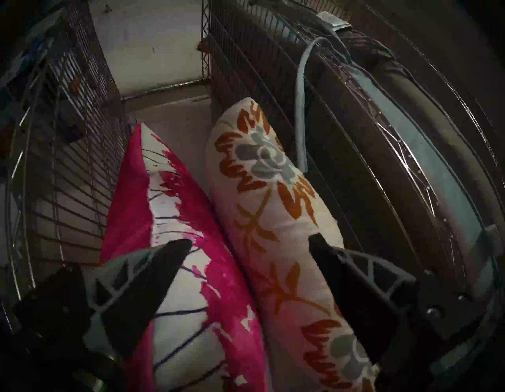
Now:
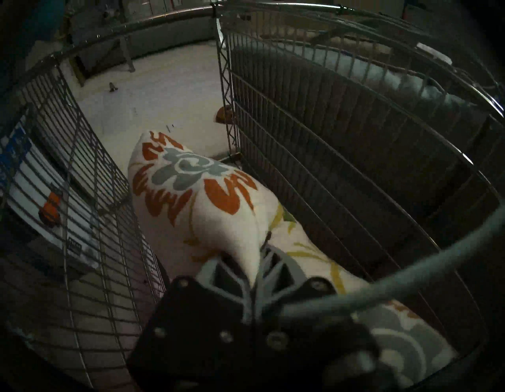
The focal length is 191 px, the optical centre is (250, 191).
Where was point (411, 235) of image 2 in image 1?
[287, 130]
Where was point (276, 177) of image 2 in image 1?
[231, 98]
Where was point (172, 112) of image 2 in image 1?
[159, 37]
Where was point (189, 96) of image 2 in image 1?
[178, 24]
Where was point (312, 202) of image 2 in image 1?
hidden
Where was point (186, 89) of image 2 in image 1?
[176, 17]
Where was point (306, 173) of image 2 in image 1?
[245, 93]
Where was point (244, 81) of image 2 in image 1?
[218, 21]
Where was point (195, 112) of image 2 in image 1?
[181, 39]
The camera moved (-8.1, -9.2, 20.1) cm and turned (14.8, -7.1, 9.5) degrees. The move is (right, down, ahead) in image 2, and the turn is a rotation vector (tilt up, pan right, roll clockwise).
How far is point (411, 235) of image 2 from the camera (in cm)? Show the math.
In image 1: (287, 130)
Lens distortion: too large to triangulate
Depth by eye ~ 20.5 cm
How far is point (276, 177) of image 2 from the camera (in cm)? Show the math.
In image 1: (231, 98)
Lens distortion: small
Corrected for the turn = (231, 98) rotated by (-14.8, 7.1, -9.5) degrees = (245, 156)
Parallax in x = 245 - 276 = -31 px
Pixels from centre = 245 - 250 = -5 px
Depth = (focal length * move right - pixels from centre * move ahead) / parallax = (191 * (-8.1) - (-5) * 20.1) / (-31) = (-1547.1 - (-100.5)) / (-31) = -1446.6 / (-31) = 46.7 cm
